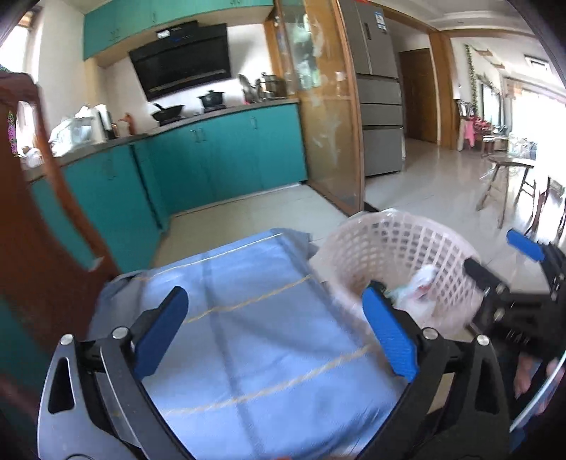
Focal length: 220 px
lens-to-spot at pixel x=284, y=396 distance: 0.19m.
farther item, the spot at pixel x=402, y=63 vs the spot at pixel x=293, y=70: The spot at pixel x=402, y=63.
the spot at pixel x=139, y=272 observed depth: 0.42m.
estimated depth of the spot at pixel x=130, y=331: 0.07m.
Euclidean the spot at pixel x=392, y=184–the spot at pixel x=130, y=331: 2.08m.
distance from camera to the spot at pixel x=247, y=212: 1.65m.
